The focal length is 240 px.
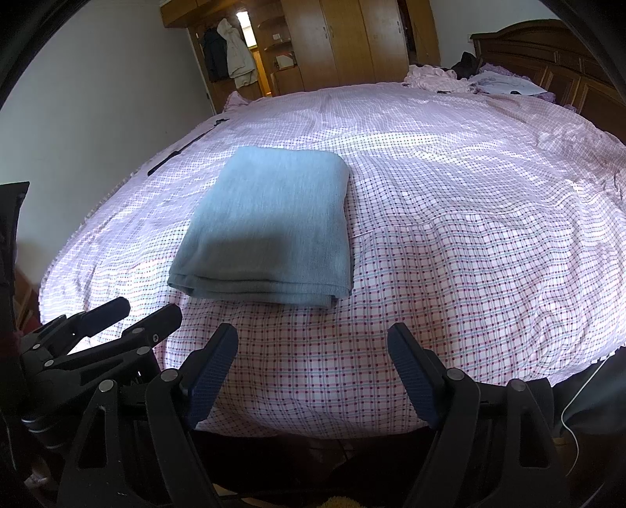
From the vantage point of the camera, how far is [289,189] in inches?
9.28

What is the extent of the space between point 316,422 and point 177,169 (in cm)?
61.7

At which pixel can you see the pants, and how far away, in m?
[270, 227], 0.217 m

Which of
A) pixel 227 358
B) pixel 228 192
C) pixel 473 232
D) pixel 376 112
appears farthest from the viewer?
pixel 376 112

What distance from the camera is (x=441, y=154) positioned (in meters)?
0.307

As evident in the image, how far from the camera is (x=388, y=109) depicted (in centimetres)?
51.1

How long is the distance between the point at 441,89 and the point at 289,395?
1337mm

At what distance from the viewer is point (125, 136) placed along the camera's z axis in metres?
1.453

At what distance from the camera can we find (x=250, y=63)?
2.045 meters

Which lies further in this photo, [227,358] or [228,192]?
[228,192]

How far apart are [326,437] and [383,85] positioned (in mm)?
1563

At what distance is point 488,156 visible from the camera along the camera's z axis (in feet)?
0.932

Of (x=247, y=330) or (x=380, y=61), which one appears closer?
(x=247, y=330)

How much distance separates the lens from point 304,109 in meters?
0.716

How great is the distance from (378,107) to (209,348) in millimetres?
701

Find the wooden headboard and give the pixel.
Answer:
[548, 55]

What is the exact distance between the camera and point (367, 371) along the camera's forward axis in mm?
162

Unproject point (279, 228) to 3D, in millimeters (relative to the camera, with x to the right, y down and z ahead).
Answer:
(-30, -31, 214)

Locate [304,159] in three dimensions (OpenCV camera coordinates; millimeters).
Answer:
(-10, -118, 257)
